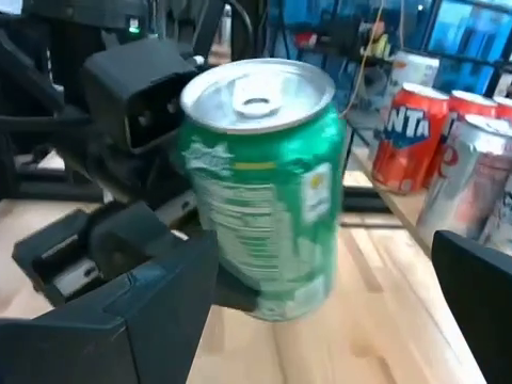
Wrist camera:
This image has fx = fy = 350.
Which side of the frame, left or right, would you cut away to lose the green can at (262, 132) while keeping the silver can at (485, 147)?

Left.

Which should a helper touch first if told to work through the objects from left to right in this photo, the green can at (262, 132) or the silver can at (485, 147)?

The green can.

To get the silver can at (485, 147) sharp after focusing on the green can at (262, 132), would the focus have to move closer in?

No.

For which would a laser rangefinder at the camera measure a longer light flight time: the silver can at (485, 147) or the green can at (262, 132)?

The silver can.

